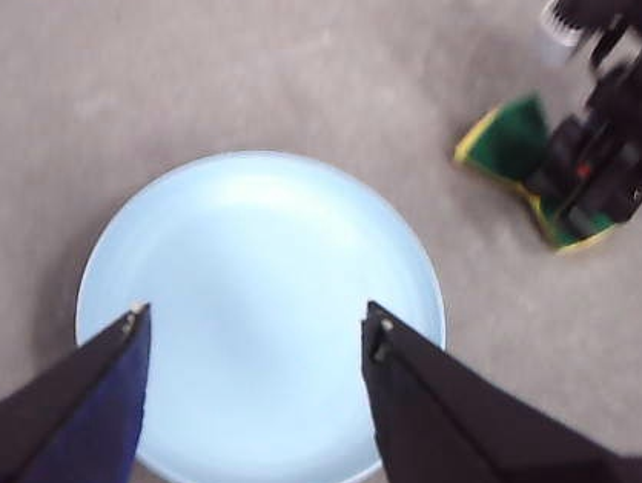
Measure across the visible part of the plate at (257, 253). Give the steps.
True size ~ 20.2 cm
Edge pixels: (170, 481), (336, 169)
Apparent size = sqrt((336 - 170)**2 + (481 - 169)**2) = 353 px
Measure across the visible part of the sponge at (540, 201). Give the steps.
True size ~ 9.9 cm
Edge pixels: (488, 114), (569, 250)
Apparent size = sqrt((569 - 488)**2 + (250 - 114)**2) = 158 px
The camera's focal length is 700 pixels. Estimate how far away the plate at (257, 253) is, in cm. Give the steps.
Distance = focal length * true size / apparent size = 700 * 20.2 / 353 = 40.1 cm
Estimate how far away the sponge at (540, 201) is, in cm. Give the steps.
Distance = focal length * true size / apparent size = 700 * 9.9 / 158 = 43.9 cm
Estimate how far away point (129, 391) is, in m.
0.11
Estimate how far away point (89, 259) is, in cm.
38.8
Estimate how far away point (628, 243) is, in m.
0.46
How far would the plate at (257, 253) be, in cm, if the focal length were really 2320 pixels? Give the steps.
Distance = focal length * true size / apparent size = 2320 * 20.2 / 353 = 132.8 cm
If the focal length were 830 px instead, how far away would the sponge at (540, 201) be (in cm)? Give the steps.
Distance = focal length * true size / apparent size = 830 * 9.9 / 158 = 52.0 cm
